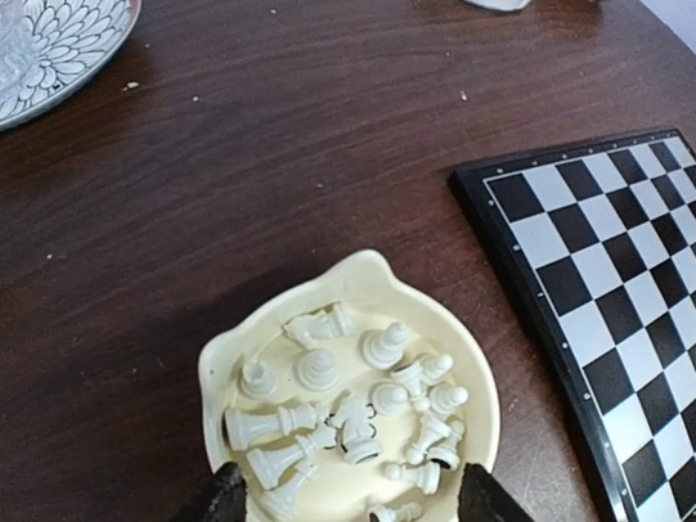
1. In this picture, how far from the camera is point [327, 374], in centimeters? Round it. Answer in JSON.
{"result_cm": 20}
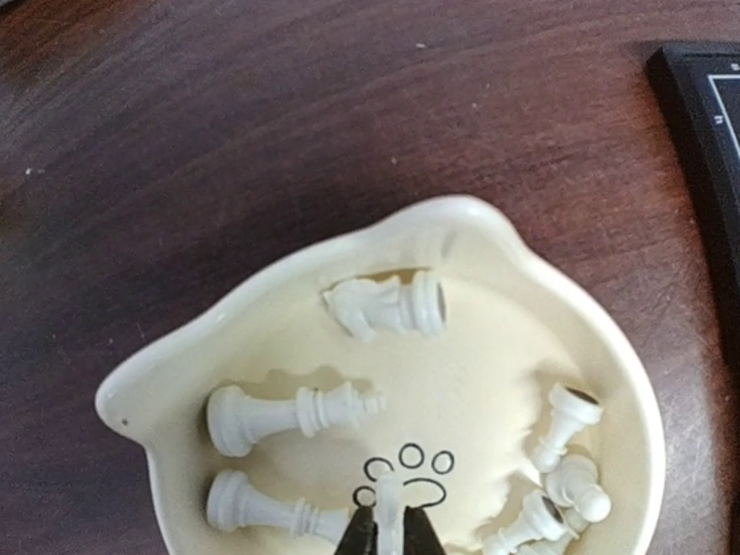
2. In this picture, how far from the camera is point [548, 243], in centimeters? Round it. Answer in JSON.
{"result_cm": 13}
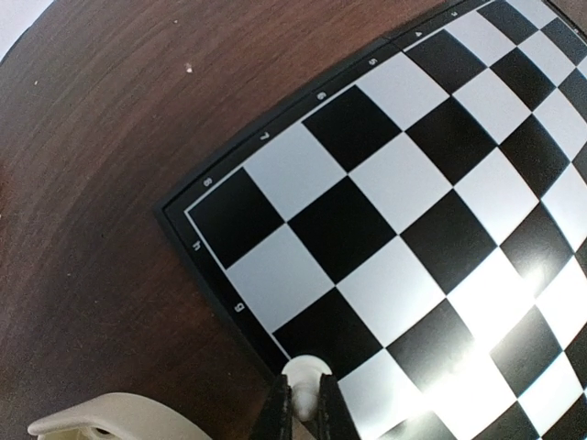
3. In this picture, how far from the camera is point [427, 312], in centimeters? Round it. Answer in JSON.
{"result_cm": 11}
